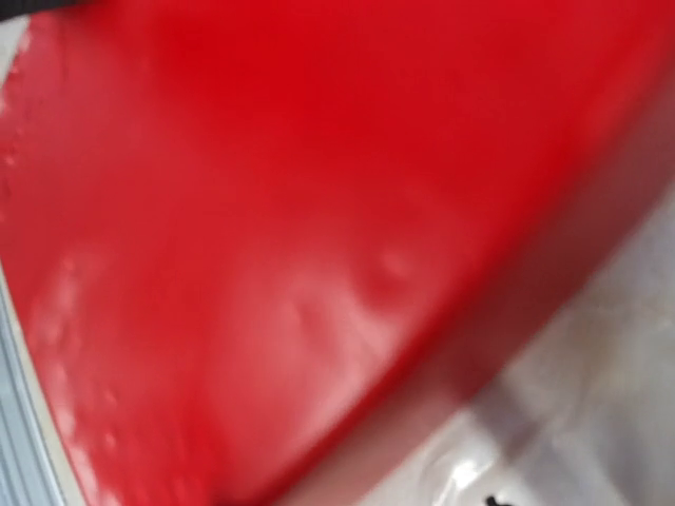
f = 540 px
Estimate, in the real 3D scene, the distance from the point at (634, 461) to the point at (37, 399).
about 11.9 inches
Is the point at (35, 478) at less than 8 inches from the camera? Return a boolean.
false
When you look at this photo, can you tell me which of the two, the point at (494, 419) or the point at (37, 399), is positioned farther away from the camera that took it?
the point at (37, 399)
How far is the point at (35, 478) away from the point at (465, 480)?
about 10.7 inches
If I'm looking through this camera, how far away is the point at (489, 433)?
about 5.1 inches
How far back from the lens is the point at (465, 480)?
about 5.2 inches
